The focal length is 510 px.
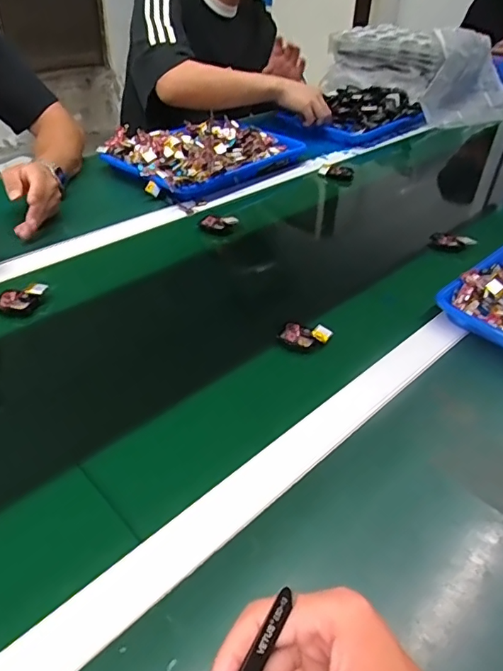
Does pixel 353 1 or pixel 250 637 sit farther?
pixel 353 1

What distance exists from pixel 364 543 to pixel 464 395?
0.215 m

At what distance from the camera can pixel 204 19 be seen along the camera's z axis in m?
1.175

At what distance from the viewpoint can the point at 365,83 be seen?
1.308 metres

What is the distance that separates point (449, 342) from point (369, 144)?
2.120 feet

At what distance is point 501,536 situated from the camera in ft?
1.288

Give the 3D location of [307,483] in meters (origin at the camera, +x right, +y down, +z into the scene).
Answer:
(0.045, 0.121, 0.419)

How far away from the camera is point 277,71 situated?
110.4 centimetres

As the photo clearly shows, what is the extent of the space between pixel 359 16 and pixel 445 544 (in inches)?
87.33

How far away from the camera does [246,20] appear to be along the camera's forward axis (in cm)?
124.4

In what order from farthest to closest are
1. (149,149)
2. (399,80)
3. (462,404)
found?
(399,80) → (149,149) → (462,404)

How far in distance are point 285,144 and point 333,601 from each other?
35.17 inches

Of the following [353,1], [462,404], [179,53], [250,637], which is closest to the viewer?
[250,637]

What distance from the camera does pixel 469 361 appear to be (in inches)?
22.39

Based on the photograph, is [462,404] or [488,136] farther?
[488,136]

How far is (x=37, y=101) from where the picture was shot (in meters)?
0.949

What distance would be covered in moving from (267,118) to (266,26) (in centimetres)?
22.4

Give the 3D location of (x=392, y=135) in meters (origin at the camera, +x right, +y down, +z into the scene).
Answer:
(0.317, -0.448, 1.143)

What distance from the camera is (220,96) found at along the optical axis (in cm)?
98.5

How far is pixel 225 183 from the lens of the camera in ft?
2.777

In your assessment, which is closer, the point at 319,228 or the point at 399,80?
the point at 399,80

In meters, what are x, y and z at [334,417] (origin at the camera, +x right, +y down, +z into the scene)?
(0.111, 0.110, 0.684)

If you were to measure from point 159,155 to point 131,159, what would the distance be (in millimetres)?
57
